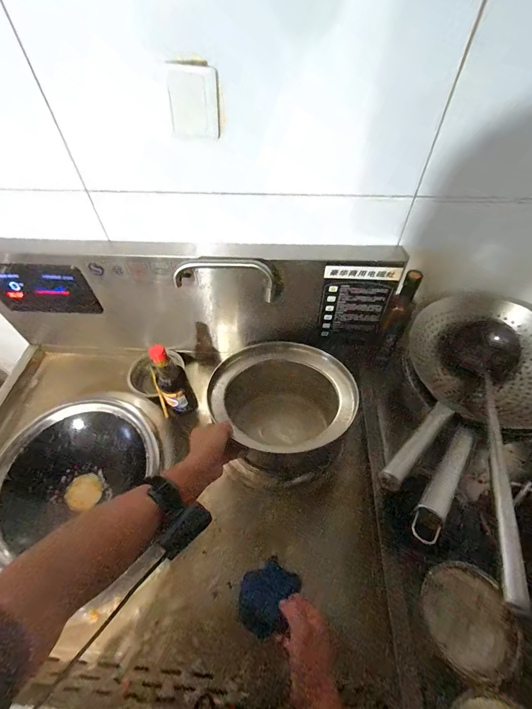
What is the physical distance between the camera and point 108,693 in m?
0.512

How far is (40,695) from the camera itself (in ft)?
1.669

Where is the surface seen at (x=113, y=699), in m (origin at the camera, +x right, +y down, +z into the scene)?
(-0.241, 0.547, 0.508)

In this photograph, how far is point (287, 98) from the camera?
51.2 cm

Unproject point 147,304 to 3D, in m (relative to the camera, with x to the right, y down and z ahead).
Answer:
(-0.376, -0.159, 1.017)

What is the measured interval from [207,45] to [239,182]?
20.1 cm

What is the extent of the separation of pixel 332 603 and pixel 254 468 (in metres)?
0.289

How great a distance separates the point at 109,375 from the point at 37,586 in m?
0.789

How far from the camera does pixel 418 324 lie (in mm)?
697

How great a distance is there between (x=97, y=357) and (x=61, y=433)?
1.144 ft

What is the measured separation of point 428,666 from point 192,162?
3.027 ft

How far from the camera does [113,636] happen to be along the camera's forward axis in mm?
556

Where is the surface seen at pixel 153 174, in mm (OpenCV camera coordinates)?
(-210, -335, 596)

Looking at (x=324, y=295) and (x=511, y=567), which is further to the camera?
(x=324, y=295)

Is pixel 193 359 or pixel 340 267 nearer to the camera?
pixel 340 267

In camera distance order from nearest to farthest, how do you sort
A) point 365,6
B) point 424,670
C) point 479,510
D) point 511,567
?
point 511,567 < point 365,6 < point 424,670 < point 479,510

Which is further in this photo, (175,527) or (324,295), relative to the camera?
(324,295)

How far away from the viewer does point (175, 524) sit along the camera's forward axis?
1.407 ft

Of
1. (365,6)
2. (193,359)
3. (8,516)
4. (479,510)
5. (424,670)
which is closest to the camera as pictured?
(365,6)

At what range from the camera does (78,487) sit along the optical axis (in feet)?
2.303

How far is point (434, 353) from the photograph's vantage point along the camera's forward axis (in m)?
0.701

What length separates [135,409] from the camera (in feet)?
2.379

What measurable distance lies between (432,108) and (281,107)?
23.0cm
